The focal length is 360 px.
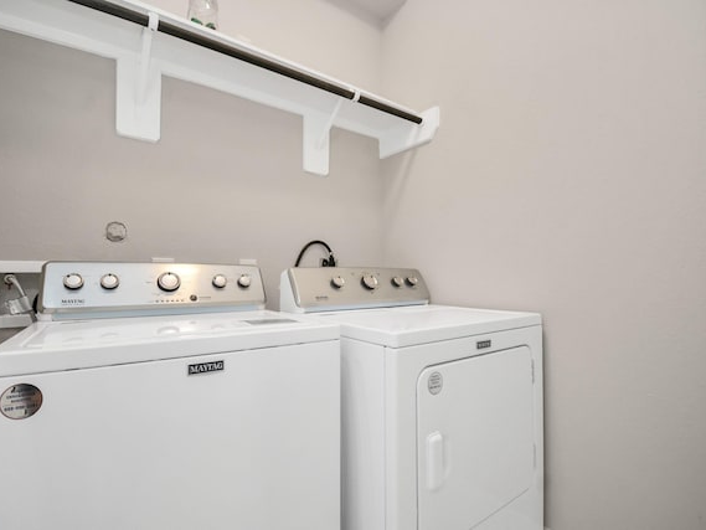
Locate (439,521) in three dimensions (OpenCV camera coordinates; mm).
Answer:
(220, 655, 924)

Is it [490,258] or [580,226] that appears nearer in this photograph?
[580,226]

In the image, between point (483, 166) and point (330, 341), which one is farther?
point (483, 166)

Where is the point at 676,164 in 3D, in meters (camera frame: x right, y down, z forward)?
(0.91, -0.28, 1.04)

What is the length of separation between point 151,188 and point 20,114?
42cm

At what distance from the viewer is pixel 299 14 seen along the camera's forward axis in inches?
68.9

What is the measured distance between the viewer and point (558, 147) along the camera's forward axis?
4.23 feet

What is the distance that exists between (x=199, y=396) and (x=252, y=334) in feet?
0.52

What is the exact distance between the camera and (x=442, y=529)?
929 mm

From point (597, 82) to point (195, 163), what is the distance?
4.79ft

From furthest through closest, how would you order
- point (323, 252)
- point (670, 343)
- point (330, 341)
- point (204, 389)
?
point (323, 252) → point (670, 343) → point (330, 341) → point (204, 389)

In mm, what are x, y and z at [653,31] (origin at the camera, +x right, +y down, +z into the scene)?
(878, -684, 1086)

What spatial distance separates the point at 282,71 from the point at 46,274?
1.03m

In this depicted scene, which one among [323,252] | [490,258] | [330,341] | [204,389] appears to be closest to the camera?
[204,389]

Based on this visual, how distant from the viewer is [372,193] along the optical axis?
6.63ft

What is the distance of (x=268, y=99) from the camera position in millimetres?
1621

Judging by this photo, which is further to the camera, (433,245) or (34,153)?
(433,245)

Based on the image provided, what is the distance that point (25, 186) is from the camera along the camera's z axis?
110 centimetres

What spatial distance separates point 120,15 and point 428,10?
4.62 ft

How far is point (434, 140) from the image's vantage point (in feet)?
5.69

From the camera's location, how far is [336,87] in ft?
4.92

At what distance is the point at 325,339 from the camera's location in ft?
2.89

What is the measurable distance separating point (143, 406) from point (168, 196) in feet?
3.09
